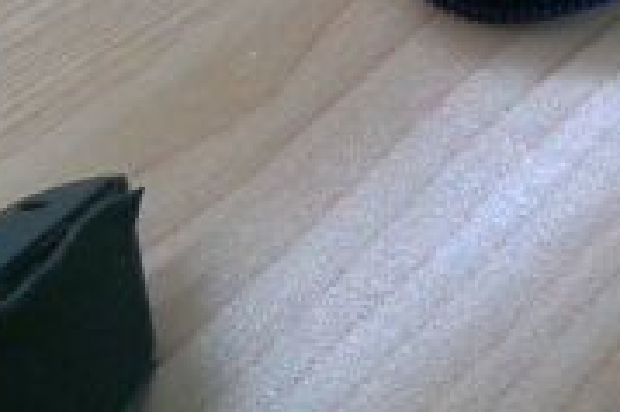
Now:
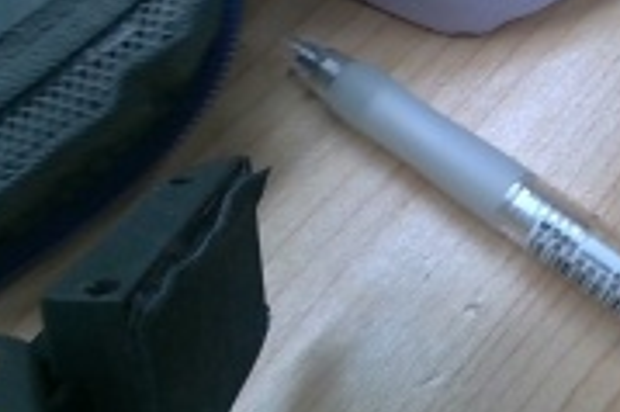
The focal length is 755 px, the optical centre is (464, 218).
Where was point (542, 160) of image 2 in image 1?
out of view
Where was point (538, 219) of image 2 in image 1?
out of view
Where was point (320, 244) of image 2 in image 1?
out of view
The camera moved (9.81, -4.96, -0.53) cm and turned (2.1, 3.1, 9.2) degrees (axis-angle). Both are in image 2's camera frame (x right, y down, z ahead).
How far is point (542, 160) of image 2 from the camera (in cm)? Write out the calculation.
Match in image 1: out of view, so can't triangulate
Estimated depth ~ 14.0 cm
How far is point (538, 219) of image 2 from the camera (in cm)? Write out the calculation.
Match in image 1: out of view, so can't triangulate
Estimated depth ~ 12.4 cm
